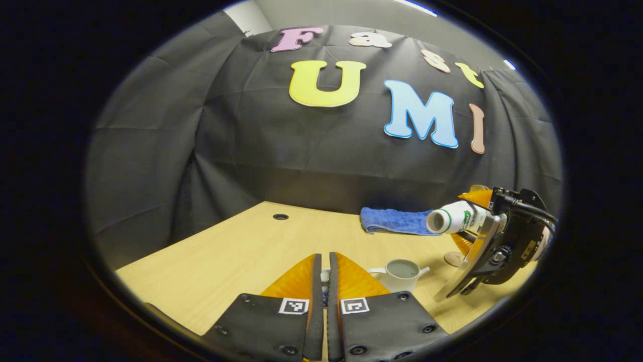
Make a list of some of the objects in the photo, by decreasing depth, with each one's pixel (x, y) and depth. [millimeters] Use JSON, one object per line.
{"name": "yellow letter U", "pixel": [303, 89], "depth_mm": 613}
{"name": "blue towel", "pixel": [372, 220], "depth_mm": 537}
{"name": "blue letter M", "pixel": [438, 108], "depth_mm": 529}
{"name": "white mug", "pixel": [412, 268], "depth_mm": 198}

